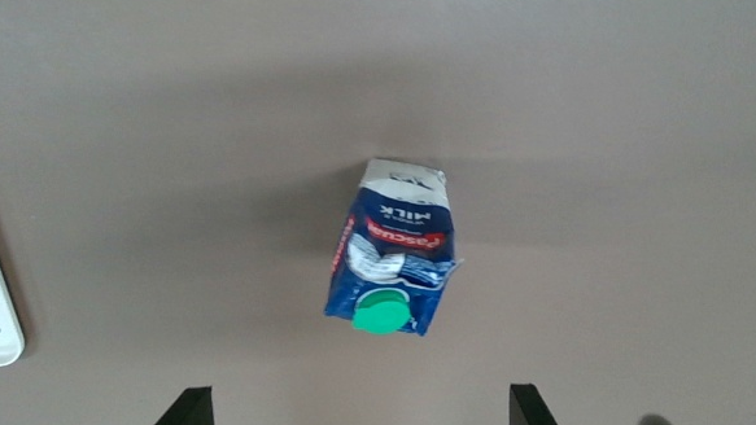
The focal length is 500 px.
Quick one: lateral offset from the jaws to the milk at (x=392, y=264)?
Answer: right by 0.011 m
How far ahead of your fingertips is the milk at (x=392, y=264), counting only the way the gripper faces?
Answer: 0.137 m
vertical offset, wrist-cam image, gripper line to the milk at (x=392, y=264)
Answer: up by 0.012 m
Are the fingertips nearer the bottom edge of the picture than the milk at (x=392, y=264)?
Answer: yes
